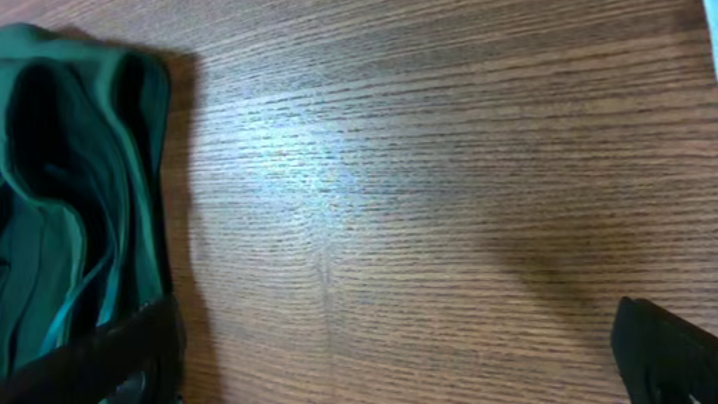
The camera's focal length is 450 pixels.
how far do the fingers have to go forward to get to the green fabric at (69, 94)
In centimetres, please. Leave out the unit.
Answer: 10.8
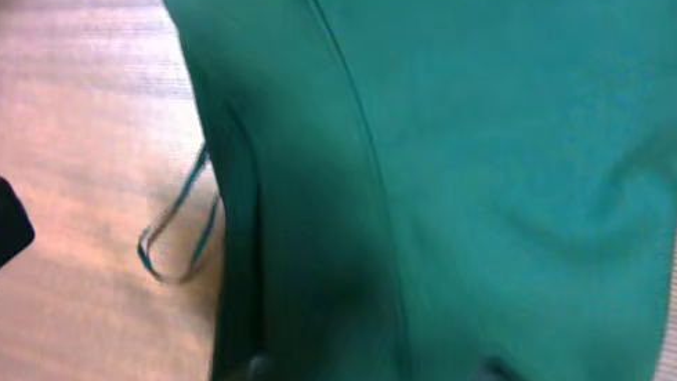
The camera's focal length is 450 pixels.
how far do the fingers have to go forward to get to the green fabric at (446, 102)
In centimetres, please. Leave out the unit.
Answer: 9.4
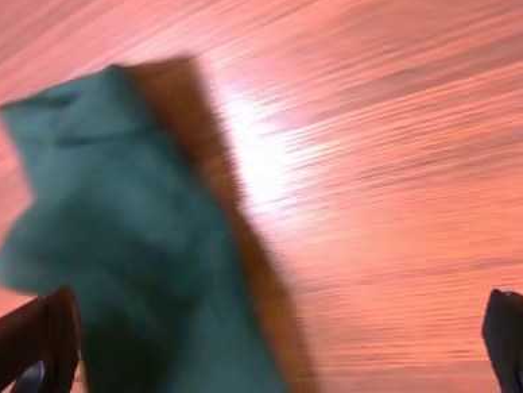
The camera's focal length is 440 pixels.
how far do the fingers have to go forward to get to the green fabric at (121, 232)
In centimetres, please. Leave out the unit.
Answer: 17.7
